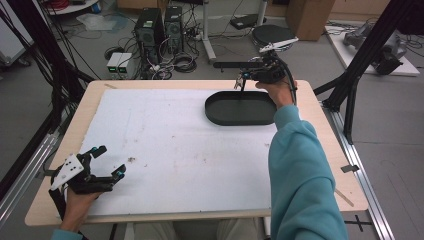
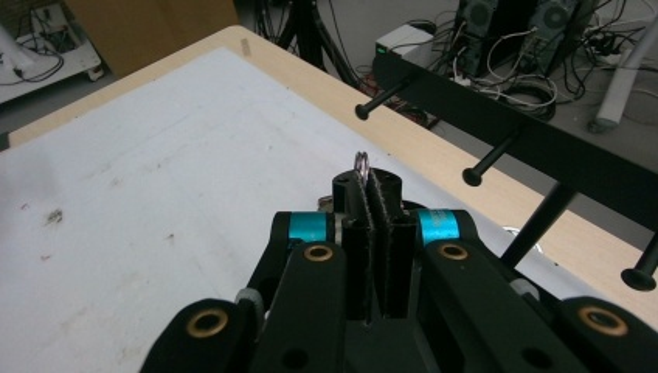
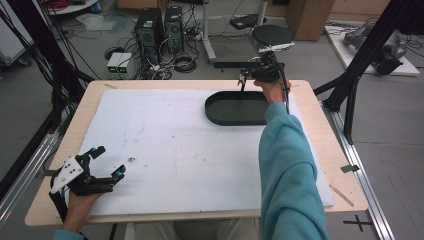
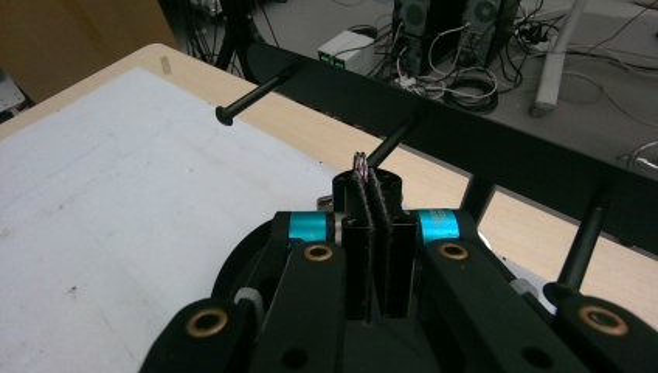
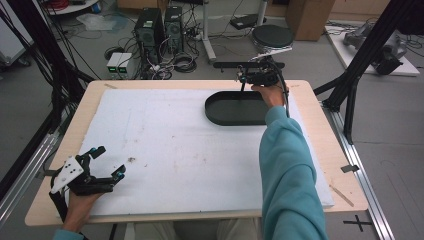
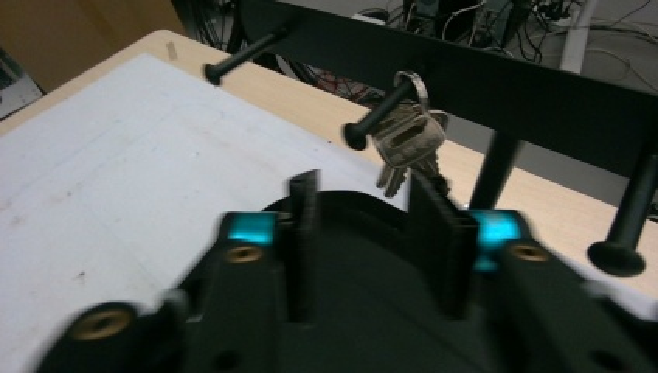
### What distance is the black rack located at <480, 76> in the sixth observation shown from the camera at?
0.101 m.

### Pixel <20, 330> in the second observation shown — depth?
0.316 m.

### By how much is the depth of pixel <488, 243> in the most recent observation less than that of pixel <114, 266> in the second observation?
0.272 m.

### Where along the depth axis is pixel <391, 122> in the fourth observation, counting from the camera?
0.136 m.

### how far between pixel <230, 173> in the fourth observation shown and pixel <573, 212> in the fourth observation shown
0.327 m.

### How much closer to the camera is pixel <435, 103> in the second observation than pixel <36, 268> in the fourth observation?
0.136 m.

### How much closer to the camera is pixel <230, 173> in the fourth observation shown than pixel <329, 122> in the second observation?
0.075 m.

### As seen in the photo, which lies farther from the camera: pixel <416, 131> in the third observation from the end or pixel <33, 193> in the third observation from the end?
Pixel <33, 193> in the third observation from the end.

